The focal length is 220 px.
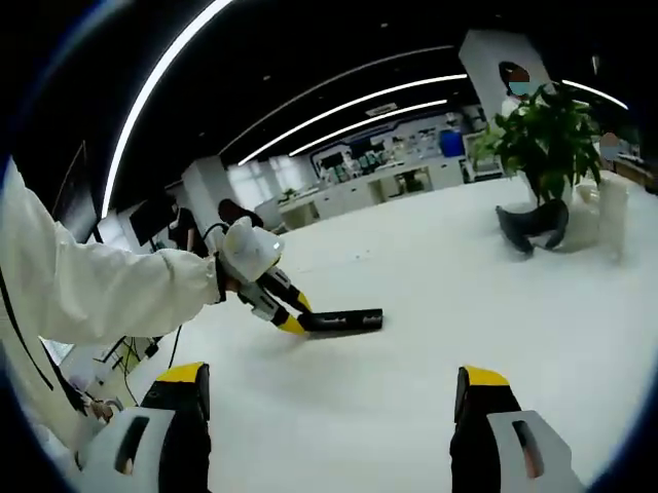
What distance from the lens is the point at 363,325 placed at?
0.323 meters

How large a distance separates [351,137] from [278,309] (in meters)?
5.170

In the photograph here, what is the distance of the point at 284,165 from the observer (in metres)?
4.815

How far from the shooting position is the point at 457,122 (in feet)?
10.728

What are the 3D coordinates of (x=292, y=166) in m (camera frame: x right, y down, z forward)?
(-0.948, -2.399, 4.910)

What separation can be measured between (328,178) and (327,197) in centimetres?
231.3

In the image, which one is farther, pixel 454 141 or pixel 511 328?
pixel 454 141

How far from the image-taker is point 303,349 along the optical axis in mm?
339

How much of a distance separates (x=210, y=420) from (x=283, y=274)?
28.3cm

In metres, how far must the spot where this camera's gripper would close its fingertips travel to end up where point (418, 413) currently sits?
0.137

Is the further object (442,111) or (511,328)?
(442,111)

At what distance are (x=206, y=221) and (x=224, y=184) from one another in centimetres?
75.9

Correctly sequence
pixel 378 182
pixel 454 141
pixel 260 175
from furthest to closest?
pixel 260 175 > pixel 378 182 > pixel 454 141

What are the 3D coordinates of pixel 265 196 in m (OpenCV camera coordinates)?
(-1.492, -1.544, 4.640)

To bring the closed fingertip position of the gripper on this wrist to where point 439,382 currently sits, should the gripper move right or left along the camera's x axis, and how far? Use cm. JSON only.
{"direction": "right", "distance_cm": 11.1}

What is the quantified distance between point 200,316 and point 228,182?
3.653 meters

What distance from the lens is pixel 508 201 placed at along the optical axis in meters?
0.506

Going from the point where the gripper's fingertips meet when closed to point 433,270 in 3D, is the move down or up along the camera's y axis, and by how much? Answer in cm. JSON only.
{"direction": "up", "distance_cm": 4.2}

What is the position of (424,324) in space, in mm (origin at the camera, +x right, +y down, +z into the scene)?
(135, 87, 287)

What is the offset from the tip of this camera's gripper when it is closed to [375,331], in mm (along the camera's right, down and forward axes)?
(57, 48, 188)

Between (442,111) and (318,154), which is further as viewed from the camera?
(318,154)

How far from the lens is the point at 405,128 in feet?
13.060

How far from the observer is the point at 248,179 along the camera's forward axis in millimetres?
4343

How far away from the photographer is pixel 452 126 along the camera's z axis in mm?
3374

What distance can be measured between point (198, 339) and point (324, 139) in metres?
5.165

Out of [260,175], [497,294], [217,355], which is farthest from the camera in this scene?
[260,175]

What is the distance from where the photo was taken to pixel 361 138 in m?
4.399
